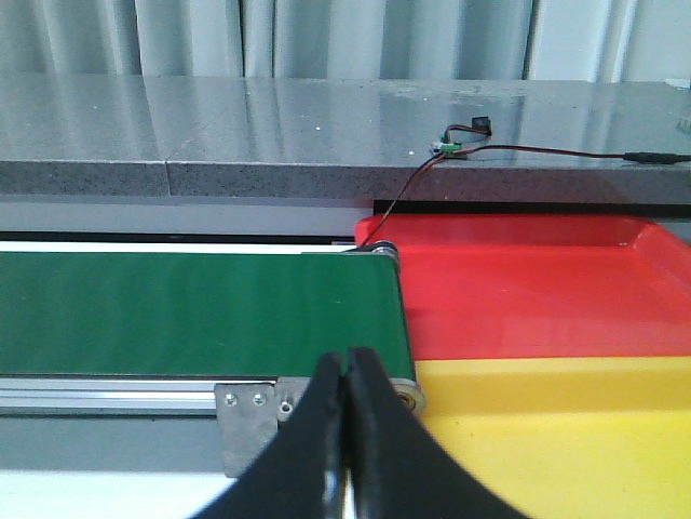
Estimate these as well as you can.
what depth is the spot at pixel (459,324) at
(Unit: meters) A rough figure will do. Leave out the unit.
0.46
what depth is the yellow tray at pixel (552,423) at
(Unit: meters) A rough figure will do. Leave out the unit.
0.35
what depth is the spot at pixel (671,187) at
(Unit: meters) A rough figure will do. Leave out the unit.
0.55
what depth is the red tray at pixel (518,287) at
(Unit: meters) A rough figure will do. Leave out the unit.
0.51
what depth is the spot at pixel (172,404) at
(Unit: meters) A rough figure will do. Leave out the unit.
0.30
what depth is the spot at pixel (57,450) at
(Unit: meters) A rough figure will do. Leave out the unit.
0.34
